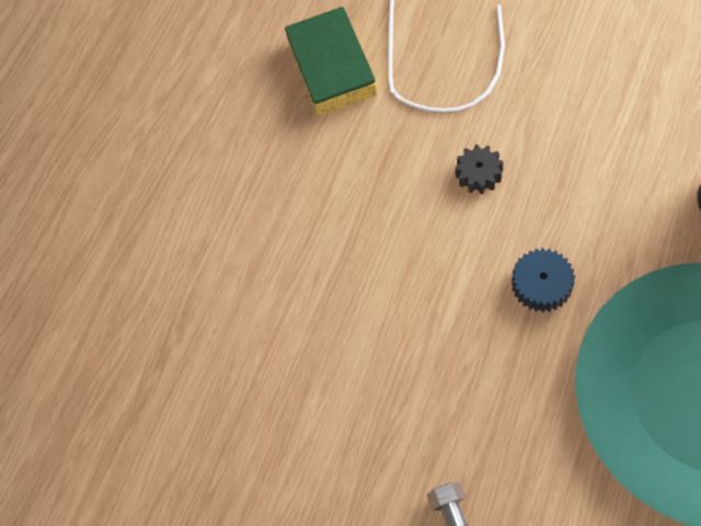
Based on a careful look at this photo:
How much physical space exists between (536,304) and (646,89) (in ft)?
0.827

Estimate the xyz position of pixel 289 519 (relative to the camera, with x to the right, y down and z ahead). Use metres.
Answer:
(-0.049, 0.209, 0.720)

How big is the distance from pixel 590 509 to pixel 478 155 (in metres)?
0.324

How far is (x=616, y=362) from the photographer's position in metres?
0.730

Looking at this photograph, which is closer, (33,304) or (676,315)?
(676,315)

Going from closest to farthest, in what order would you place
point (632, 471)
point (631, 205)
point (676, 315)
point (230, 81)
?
point (632, 471) → point (676, 315) → point (631, 205) → point (230, 81)

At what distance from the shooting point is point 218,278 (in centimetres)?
81.5

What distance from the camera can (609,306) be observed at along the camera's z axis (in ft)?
2.433

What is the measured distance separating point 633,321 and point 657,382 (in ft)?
0.176

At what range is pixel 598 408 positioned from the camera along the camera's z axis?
0.712m

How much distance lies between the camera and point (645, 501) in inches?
26.60

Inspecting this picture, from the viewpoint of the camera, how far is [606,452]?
69.5 cm

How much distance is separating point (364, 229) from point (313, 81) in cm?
15.7

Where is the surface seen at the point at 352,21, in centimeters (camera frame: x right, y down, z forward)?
(0.2, -25.0, 91.6)

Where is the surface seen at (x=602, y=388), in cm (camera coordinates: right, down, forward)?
(20.5, 10.2, 72.0)

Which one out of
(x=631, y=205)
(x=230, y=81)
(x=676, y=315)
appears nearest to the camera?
(x=676, y=315)

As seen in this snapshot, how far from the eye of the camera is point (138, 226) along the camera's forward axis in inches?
33.38

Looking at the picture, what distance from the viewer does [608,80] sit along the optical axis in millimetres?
851

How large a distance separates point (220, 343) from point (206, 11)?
375 mm

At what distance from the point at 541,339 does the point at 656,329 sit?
0.311 ft

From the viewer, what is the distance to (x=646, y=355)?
2.413 ft

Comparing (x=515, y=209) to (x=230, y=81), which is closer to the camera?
(x=515, y=209)

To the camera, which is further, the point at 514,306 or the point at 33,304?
the point at 33,304
